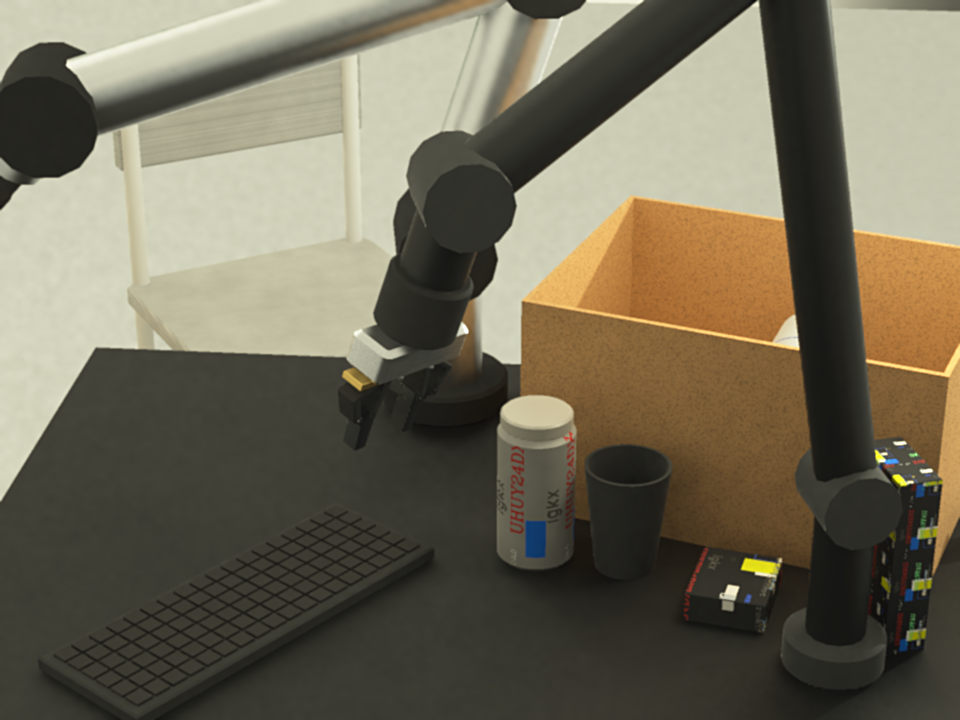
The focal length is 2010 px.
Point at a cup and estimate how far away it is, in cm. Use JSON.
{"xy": [626, 507], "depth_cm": 180.8}
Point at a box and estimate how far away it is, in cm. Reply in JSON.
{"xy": [733, 589], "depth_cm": 178.4}
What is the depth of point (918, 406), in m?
1.758
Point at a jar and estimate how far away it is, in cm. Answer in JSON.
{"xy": [536, 483], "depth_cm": 181.8}
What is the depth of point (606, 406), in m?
1.889
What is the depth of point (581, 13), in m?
6.318
